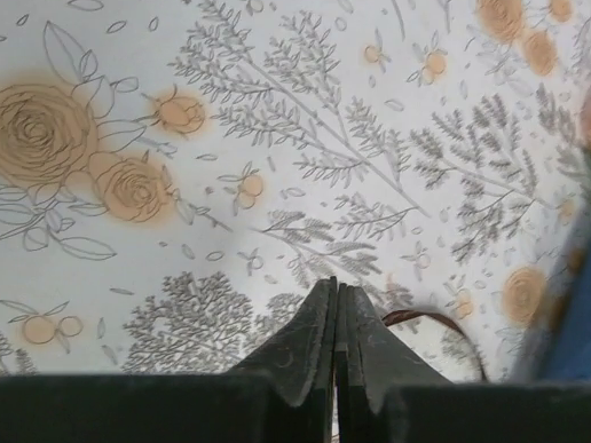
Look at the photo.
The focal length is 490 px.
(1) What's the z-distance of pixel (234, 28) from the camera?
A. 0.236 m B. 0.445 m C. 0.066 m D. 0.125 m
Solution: A
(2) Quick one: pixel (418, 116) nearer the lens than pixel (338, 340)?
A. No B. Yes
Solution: A
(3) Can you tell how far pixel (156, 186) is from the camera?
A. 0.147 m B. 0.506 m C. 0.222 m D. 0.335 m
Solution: C
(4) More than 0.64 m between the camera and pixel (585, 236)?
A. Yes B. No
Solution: B
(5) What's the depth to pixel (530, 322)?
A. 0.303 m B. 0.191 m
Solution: A
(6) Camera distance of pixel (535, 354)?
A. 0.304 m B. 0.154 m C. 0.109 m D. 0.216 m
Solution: A
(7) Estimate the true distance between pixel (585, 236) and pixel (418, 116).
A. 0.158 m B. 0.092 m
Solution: A
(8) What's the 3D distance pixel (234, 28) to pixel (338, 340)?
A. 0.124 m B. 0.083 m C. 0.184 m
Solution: C
